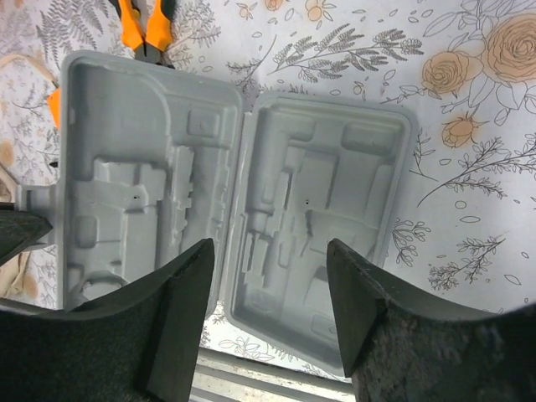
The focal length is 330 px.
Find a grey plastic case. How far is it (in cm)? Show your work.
Position in the image: (157, 179)
Edges: (60, 166), (386, 245)
Span in the image = √((386 − 60)² + (245 − 166)²) = 335 px
Actual span ≈ 22.4 cm
Depth = focal length × actual span ÷ span in the image = 330 × 22.4 ÷ 335 = 22.1 cm
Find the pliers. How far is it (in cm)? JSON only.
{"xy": [147, 46], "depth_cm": 29.9}
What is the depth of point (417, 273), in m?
0.235
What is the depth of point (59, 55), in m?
0.392
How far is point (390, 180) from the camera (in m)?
0.235
